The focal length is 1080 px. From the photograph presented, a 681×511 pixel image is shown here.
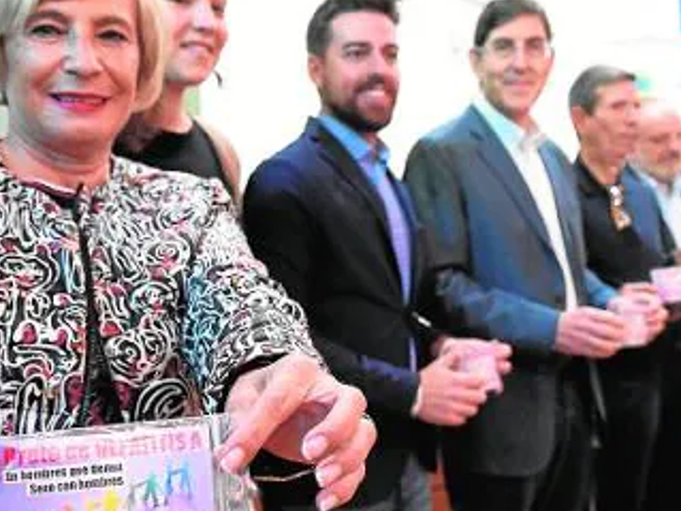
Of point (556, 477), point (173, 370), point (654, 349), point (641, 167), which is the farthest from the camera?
point (641, 167)

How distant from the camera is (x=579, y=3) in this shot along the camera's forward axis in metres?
5.71

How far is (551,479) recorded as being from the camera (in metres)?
2.80

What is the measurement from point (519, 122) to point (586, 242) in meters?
0.62

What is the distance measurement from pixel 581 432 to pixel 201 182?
6.09 feet

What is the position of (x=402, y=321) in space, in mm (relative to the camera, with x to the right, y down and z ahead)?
(132, 141, 2292)

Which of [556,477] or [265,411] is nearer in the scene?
[265,411]

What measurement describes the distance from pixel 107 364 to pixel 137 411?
6cm

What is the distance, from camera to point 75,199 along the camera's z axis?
1.23 metres

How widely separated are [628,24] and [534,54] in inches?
128

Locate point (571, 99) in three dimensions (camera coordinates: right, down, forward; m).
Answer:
(0.80, -0.54, 3.72)

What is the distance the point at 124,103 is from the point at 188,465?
54 centimetres

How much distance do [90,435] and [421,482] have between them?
5.08ft

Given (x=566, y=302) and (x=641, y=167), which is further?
(x=641, y=167)

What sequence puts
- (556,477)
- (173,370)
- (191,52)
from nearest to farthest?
(173,370) < (191,52) < (556,477)

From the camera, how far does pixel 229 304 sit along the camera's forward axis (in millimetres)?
1186

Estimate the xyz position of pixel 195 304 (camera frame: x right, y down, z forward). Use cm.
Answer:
(-16, 5, 121)

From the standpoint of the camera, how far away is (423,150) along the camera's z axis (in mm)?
2847

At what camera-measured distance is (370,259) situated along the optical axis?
222 centimetres

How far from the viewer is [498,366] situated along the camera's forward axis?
7.80 ft

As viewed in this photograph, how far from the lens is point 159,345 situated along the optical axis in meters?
1.18

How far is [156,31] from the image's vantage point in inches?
52.8

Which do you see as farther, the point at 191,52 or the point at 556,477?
the point at 556,477
